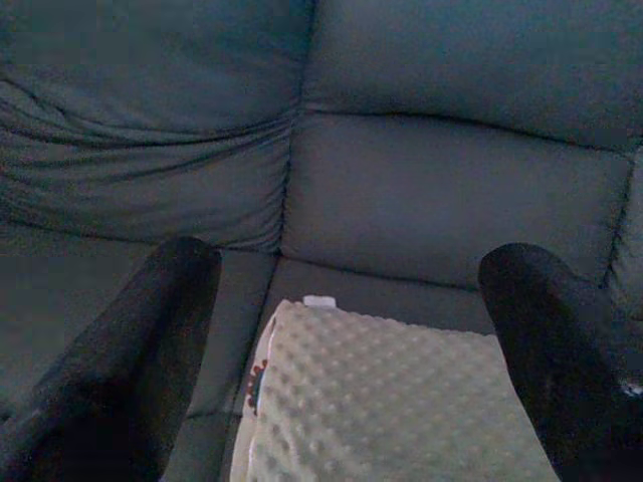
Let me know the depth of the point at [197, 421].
It's roughly 405 mm from the lens.

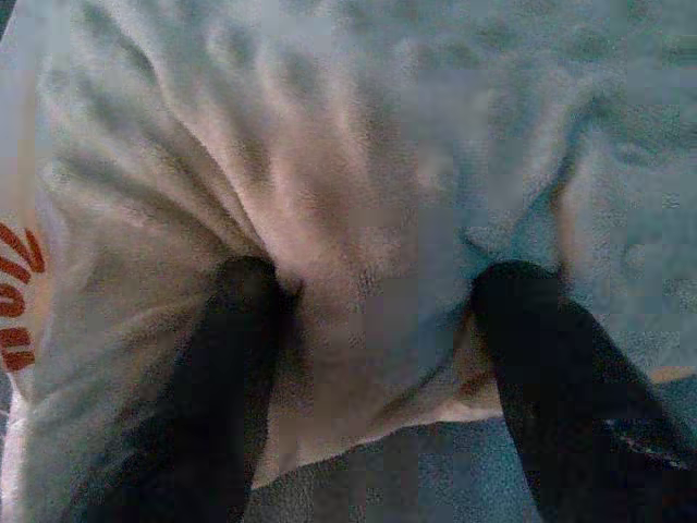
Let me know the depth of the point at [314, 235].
It's roughly 83 mm from the lens.

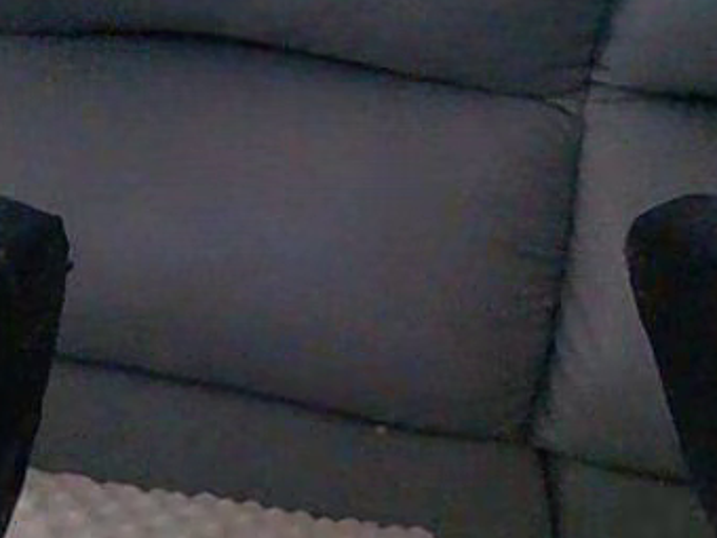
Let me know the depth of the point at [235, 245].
It's roughly 606 mm from the lens.

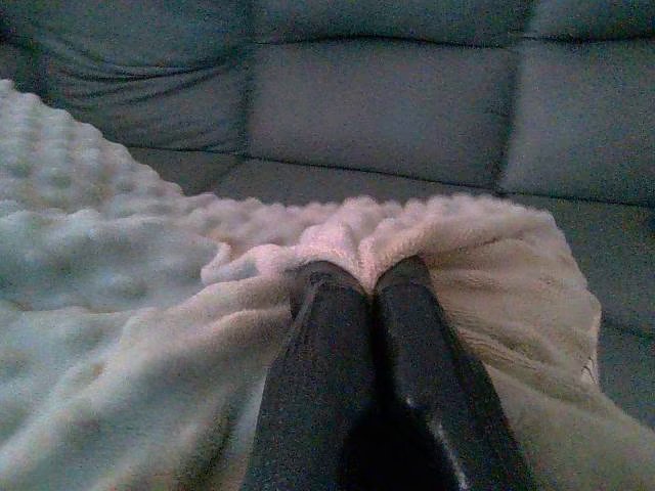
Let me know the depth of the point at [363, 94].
It's roughly 790 mm from the lens.

